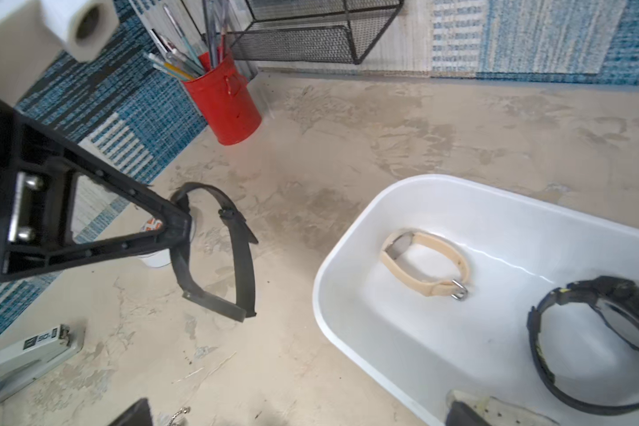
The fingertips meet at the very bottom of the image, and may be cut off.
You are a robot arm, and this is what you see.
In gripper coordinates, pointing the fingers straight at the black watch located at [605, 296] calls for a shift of 19.7 centimetres to the right and 2.2 centimetres down.
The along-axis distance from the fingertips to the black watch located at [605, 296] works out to 10.0 centimetres.
